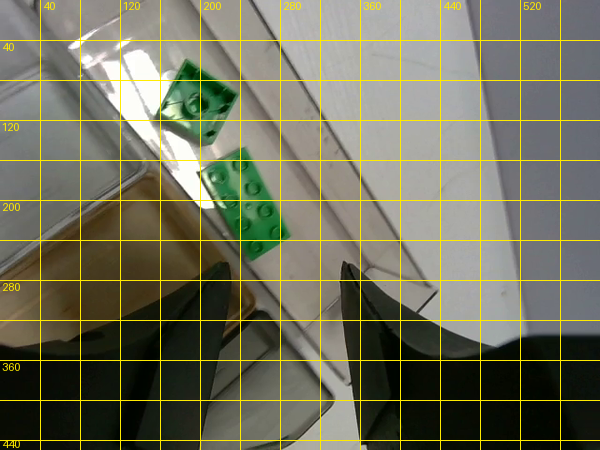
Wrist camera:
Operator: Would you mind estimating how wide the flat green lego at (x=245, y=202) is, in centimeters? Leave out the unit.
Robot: 3.2
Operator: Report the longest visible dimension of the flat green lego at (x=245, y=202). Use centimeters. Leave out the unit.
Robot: 6.2
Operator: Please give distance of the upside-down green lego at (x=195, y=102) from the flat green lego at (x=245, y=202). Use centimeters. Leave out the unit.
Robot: 6.2
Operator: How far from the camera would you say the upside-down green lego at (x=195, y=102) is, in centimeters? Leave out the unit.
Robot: 19.2
